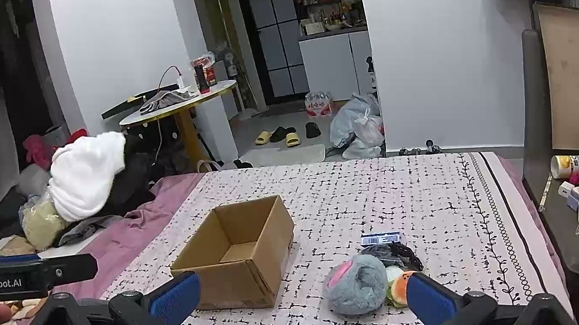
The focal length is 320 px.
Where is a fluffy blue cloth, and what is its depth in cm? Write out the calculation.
Location: (358, 292)
Edge pixels: (327, 302), (385, 272)
Size in the image = √((385 - 327)² + (302 - 272)²) = 65 px
Physical size ≈ 9.3 cm
Distance = focal length × physical size / size in the image = 320 × 9.3 / 65 = 45.8 cm
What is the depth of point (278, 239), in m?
0.540
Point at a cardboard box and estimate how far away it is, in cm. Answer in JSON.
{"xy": [237, 251], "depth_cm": 64.6}
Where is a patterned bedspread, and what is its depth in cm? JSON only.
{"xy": [459, 209], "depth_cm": 61.1}
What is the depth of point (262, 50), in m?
3.396
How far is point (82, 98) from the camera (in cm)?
153.6
